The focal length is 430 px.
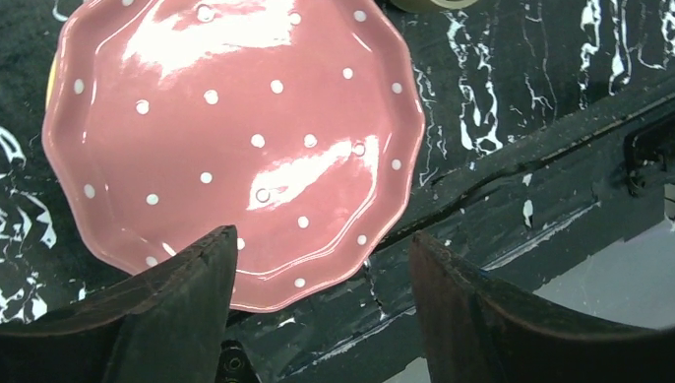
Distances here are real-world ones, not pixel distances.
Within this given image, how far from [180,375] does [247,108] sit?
6.31 inches

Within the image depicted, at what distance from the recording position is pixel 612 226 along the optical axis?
1.466 ft

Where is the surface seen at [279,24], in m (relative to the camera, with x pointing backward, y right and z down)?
(-0.227, -0.031, -0.090)

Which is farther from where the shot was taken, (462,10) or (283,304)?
(462,10)

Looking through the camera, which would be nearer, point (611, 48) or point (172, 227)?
point (172, 227)

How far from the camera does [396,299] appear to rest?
1.186 feet

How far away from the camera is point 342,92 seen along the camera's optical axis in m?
0.25

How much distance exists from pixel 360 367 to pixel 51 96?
299 mm

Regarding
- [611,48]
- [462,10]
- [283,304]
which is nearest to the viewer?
[283,304]

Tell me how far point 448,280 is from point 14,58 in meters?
0.25

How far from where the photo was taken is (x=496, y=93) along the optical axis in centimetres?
35.1

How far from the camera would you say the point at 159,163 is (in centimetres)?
21.5

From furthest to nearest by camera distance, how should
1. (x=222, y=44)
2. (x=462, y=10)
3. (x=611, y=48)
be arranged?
1. (x=611, y=48)
2. (x=462, y=10)
3. (x=222, y=44)

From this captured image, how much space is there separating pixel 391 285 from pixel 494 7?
23.6 centimetres

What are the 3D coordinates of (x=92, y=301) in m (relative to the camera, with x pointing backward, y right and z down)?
(-0.083, -0.049, 0.022)

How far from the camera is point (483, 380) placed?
8.0 cm

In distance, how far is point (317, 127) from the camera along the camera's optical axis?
0.812ft

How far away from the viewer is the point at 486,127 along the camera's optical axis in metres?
0.35

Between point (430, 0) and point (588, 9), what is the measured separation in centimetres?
20.6

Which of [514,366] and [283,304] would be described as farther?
[283,304]

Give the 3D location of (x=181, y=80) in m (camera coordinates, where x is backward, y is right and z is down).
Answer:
(-0.212, -0.079, -0.056)

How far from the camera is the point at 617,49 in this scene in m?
0.39

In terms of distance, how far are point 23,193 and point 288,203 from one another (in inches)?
6.02
